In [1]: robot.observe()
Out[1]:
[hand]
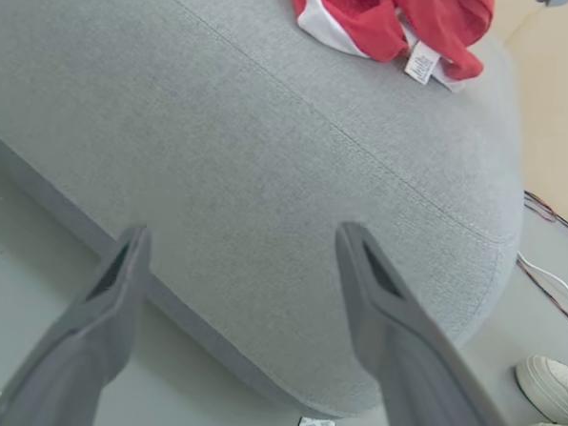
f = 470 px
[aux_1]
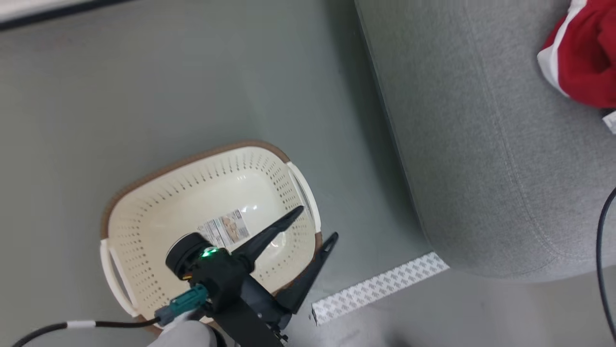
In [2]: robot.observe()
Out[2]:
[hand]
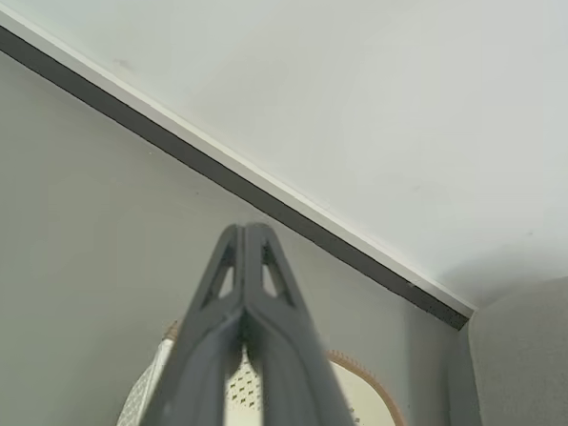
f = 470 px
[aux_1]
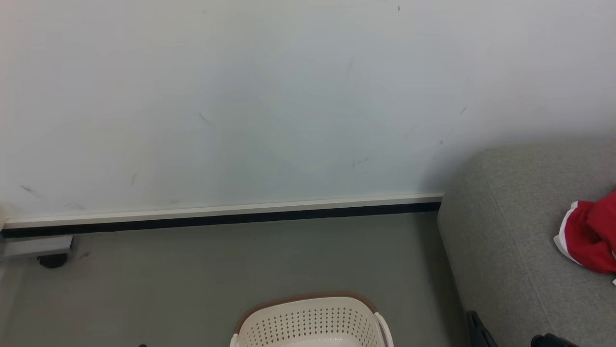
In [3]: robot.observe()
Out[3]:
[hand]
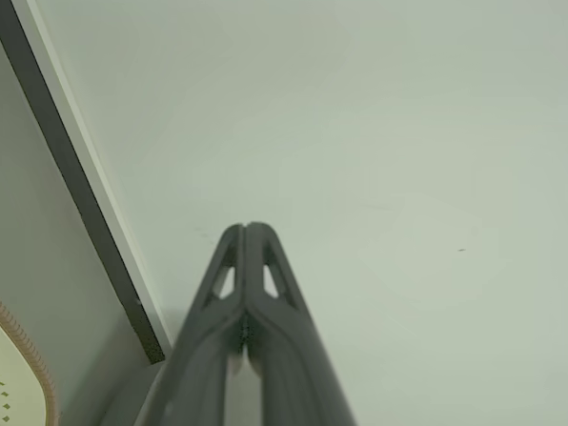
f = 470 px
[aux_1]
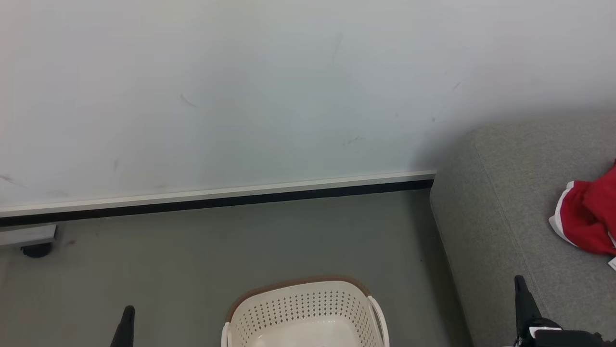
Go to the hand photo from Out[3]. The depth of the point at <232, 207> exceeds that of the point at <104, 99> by 11.3 cm.
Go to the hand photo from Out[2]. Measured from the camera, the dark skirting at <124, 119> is 70.4 cm away.
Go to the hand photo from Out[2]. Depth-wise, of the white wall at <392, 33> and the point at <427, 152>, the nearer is the white wall at <392, 33>.
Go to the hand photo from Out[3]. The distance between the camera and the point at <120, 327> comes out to 86.0 cm.
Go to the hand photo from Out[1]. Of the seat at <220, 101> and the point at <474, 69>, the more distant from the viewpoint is the point at <474, 69>.
